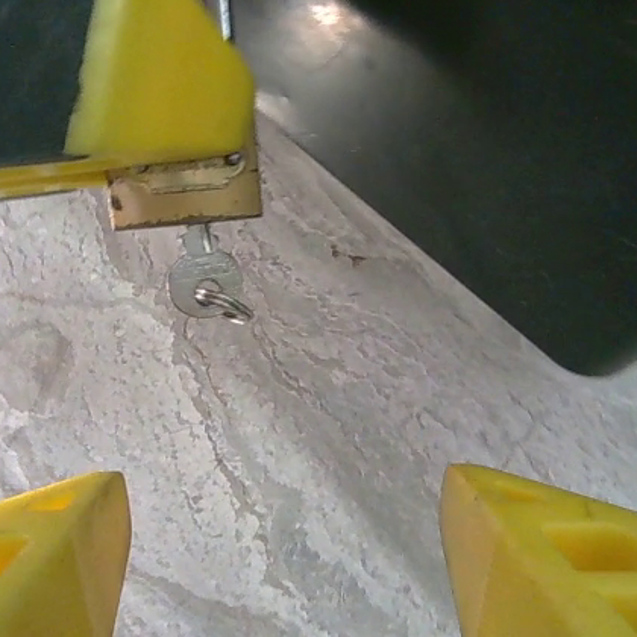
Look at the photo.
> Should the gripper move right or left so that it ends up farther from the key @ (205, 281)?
right
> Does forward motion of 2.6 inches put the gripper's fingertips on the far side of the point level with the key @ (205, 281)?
yes
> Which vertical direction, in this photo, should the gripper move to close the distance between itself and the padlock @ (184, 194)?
up
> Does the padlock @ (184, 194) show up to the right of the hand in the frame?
no
